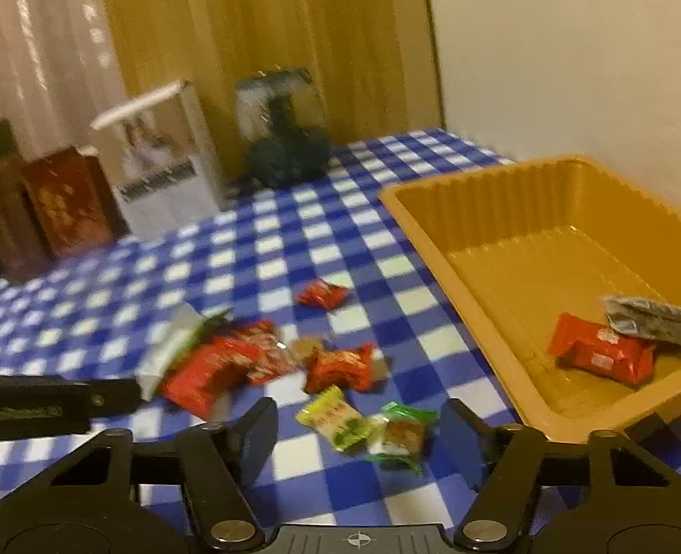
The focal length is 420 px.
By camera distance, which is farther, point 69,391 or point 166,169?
point 166,169

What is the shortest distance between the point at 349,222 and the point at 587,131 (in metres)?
0.280

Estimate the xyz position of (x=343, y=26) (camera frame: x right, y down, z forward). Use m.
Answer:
(0.001, -0.398, 0.601)

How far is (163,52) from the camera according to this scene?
1.822 ft

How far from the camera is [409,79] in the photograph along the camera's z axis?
0.669m

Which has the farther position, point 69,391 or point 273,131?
point 273,131

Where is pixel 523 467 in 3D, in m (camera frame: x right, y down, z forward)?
(0.035, 0.036, 0.072)

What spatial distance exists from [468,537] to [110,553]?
0.173ft

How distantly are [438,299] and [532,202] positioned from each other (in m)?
0.139

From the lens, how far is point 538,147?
18.83 inches

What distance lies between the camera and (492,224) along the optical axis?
1.207 ft

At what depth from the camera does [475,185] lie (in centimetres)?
35.7

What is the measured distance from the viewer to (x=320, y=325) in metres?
0.329

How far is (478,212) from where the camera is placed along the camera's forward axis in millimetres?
364

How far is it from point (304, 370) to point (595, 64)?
0.392 m

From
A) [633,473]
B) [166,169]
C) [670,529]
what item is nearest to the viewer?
[670,529]

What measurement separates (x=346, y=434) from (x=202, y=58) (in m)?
0.590

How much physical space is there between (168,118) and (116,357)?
11.98 inches

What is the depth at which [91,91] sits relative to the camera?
1245mm

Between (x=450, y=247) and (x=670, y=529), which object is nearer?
(x=670, y=529)

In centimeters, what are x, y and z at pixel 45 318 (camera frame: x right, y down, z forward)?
(-36.8, 4.5, 44.2)

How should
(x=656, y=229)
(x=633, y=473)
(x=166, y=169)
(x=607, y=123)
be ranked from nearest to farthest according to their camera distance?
(x=633, y=473) → (x=656, y=229) → (x=607, y=123) → (x=166, y=169)

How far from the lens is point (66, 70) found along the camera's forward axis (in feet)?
3.813
